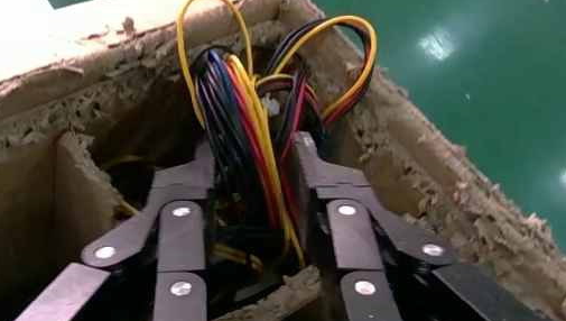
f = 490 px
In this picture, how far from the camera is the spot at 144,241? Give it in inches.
4.2
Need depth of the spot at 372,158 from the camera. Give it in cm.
20.7
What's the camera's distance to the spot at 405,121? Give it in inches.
7.7
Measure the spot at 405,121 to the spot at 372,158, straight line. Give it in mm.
21
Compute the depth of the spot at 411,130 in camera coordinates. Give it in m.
0.194
